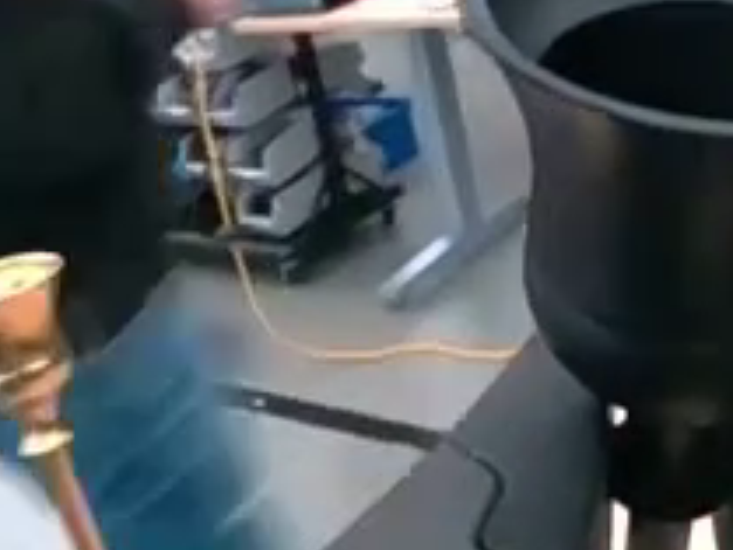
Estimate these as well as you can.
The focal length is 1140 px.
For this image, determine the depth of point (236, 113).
307 centimeters
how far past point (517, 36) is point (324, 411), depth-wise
253 centimeters
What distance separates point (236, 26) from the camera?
290 centimeters
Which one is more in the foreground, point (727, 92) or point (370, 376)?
point (727, 92)
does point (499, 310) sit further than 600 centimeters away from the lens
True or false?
false
